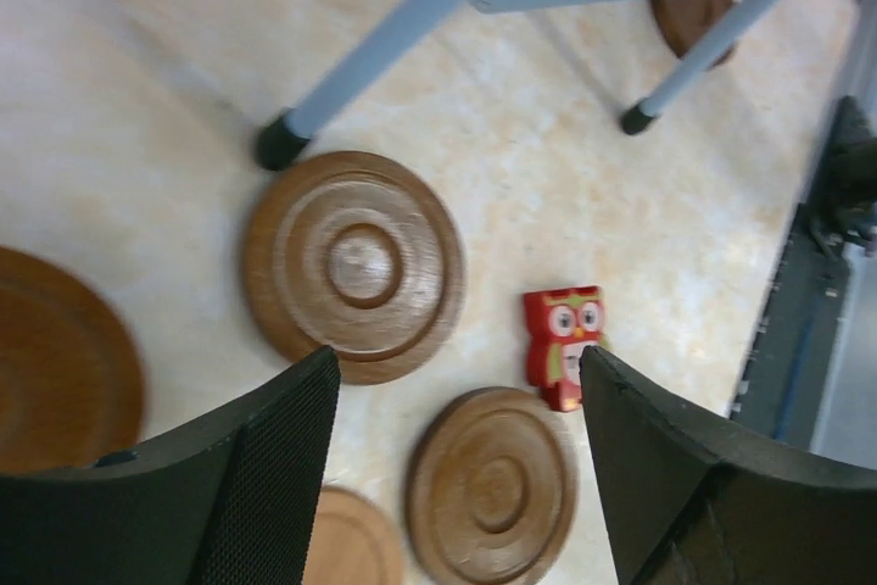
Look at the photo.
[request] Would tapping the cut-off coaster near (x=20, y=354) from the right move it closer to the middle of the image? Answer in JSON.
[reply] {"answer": "no"}
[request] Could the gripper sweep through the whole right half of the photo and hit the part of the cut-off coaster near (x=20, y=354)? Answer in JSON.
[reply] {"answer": "no"}
